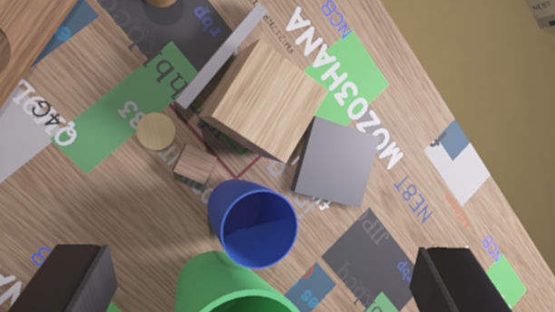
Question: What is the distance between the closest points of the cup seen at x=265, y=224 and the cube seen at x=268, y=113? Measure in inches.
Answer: 0.7

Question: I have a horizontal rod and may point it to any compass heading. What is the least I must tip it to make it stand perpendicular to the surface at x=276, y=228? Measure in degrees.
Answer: 2

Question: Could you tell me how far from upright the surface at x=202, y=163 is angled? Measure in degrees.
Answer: 90

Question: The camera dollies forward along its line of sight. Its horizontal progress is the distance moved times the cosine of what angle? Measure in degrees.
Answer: 70

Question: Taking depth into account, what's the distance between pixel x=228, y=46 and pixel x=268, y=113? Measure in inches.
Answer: 2.3

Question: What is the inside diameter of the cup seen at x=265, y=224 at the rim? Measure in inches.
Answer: 1.8

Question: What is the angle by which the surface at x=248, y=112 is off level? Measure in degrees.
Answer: 0

